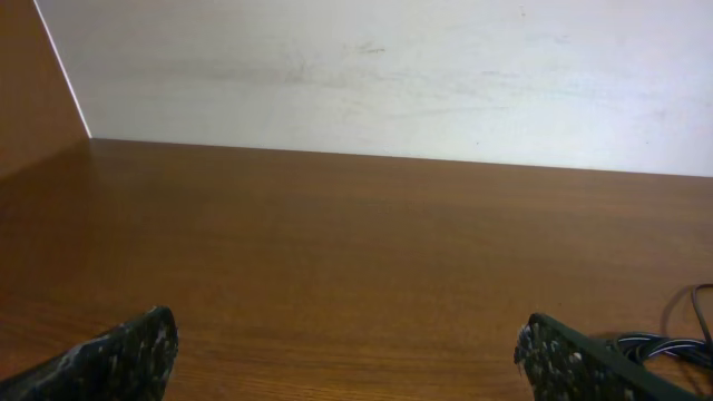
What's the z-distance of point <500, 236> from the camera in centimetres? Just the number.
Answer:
42.9
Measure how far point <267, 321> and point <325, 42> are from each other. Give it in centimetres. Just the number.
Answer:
41.8
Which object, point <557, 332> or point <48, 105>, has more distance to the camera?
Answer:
point <48, 105>
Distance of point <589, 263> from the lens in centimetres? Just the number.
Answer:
39.0
